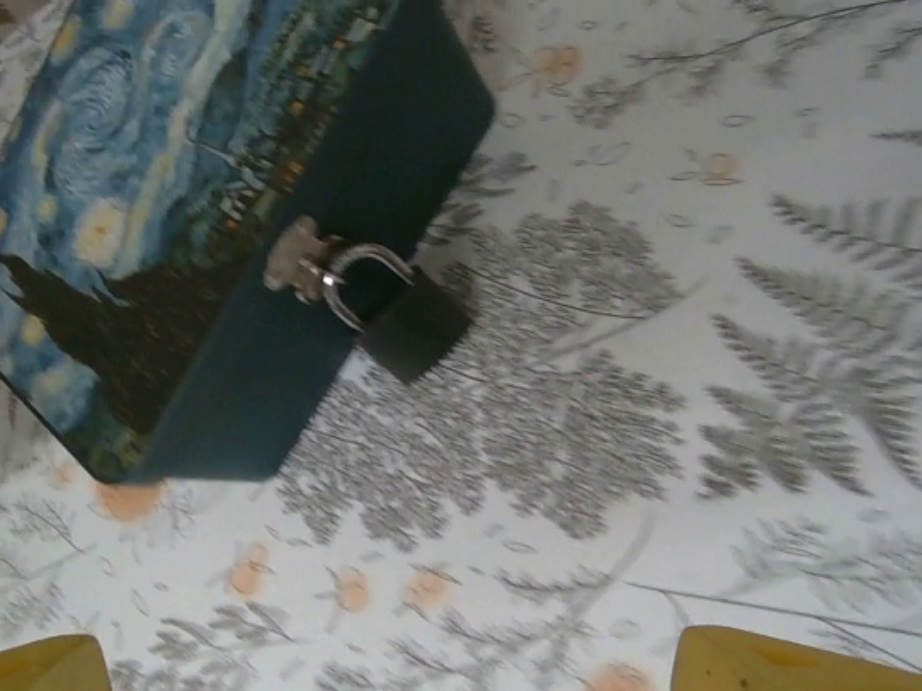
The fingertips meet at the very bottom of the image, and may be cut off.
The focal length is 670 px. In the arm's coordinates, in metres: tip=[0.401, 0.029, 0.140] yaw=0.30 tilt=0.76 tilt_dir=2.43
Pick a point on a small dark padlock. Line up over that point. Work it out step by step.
Small dark padlock: at (417, 331)
Where the gripper would land: (573, 588)
Gap right in the picture ≈ -0.038 m
Gap up in the picture ≈ 0.082 m
Picture right, in the arm's axes = (cos(yaw), sin(yaw)) = (cos(0.30), sin(0.30)) = (0.955, 0.296)
Picture up, in the arm's axes = (-sin(yaw), cos(yaw)) = (-0.296, 0.955)
Move = gap right × picture right + gap up × picture up = -0.038 × (0.955, 0.296) + 0.082 × (-0.296, 0.955) = (-0.061, 0.067) m
New position = tip + move = (0.401, 0.029) + (-0.061, 0.067) = (0.340, 0.096) m
Distance to move = √((-0.061)² + 0.067²) = 0.091 m
Lined up before the move (within 0.02 m)? 0.091 ≥ 0.02, so no
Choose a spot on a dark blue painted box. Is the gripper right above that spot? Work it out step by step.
Dark blue painted box: at (182, 126)
Where the gripper would land: (573, 588)
Gap right in the picture ≈ -0.087 m
Gap up in the picture ≈ 0.138 m
Picture right, in the arm's axes = (cos(yaw), sin(yaw)) = (cos(0.30), sin(0.30)) = (0.955, 0.296)
Picture up, in the arm's axes = (-sin(yaw), cos(yaw)) = (-0.296, 0.955)
Move = gap right × picture right + gap up × picture up = -0.087 × (0.955, 0.296) + 0.138 × (-0.296, 0.955) = (-0.124, 0.106) m
New position = tip + move = (0.401, 0.029) + (-0.124, 0.106) = (0.277, 0.135) m
Distance to move = √((-0.124)² + 0.106²) = 0.163 m
Lined up (within 0.02 m)? 0.163 ≥ 0.02, so no
